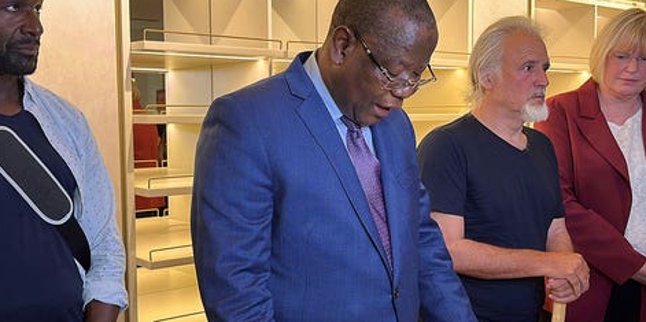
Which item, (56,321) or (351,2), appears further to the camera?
(56,321)

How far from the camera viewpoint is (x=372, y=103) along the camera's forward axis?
1.24m

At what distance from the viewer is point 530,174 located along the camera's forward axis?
2.05 m

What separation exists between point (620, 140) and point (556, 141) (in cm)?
20

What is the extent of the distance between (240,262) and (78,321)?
0.56 m

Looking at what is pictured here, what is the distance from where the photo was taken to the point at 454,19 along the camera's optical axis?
159 inches

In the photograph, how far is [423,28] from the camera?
1176 millimetres

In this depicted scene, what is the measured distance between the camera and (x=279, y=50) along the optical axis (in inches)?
119

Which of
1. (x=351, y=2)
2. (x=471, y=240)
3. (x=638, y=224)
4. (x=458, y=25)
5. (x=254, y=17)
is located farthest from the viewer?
(x=458, y=25)

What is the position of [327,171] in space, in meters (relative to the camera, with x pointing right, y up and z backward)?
(0.01, -0.02, -1.23)

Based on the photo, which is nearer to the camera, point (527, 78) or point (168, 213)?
point (527, 78)

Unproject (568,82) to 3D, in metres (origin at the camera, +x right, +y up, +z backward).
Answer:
(1.69, 0.54, -4.97)

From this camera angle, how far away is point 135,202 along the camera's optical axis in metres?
2.86

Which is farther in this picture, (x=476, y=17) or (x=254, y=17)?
(x=476, y=17)

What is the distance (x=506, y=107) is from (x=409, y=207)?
86 cm

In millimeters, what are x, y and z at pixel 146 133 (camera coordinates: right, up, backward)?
(-780, 121, -3062)

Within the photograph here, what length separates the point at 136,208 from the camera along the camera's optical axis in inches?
119

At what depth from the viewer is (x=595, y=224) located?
230 centimetres

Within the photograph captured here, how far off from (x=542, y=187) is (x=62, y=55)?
180 cm

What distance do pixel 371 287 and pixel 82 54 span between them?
1.88m

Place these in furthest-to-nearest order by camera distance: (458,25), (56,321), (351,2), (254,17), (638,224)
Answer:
(458,25) → (254,17) → (638,224) → (56,321) → (351,2)

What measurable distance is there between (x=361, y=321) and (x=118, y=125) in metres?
1.85

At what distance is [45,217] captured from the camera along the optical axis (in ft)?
4.77
